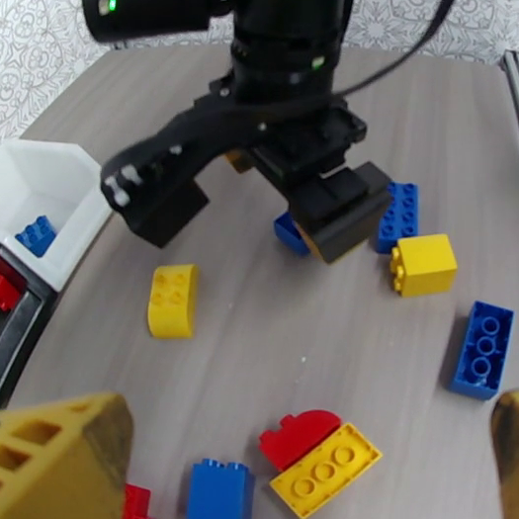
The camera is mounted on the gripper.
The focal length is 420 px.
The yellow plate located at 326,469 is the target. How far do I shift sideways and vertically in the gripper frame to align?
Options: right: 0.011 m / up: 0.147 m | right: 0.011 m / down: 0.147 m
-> right: 0.011 m / down: 0.147 m
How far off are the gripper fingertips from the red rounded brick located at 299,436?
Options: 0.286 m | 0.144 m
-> 0.144 m
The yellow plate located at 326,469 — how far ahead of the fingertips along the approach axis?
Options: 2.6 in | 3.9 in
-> 2.6 in
